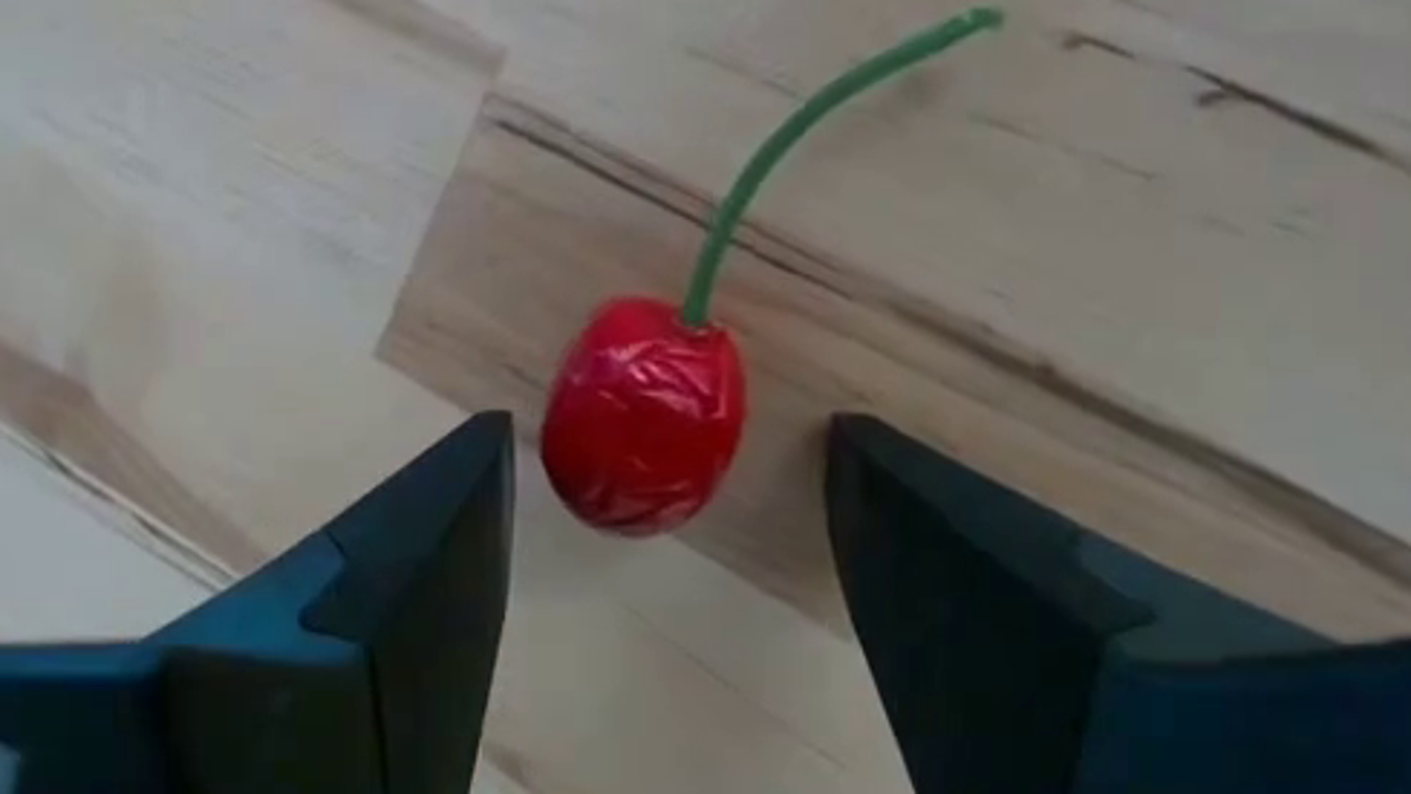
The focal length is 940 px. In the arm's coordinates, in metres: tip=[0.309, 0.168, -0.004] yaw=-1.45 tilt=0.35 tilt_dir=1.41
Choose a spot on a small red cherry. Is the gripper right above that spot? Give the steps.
Small red cherry: pixel (642, 417)
Where the gripper would land: (679, 448)
Gap right in the image: about -0.001 m
Gap up in the image: about 0.007 m
Image right, in the arm's axes = (cos(yaw), sin(yaw)) = (cos(-1.45), sin(-1.45)) = (0.121, -0.993)
Image up, in the arm's axes = (-sin(yaw), cos(yaw)) = (0.993, 0.121)
Move = gap right * image right + gap up * image up = -0.001 * (0.121, -0.993) + 0.007 * (0.993, 0.121) = (0.007, 0.002) m
New position = tip + move = (0.309, 0.168) + (0.007, 0.002) = (0.316, 0.170) m
Length of the move = sqrt(0.007^2 + 0.002^2) = 0.007 m
Lined up (within 0.02 m)? 0.007 < 0.02, so yes
